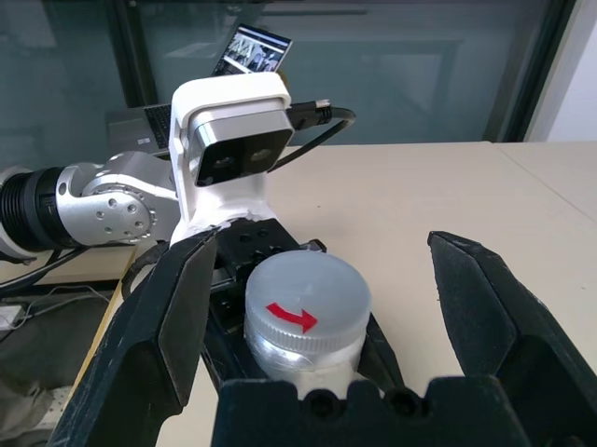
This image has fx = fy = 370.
Q: Give your best guess for how wide the cap @ 306,302 is.
A: 4.4 cm
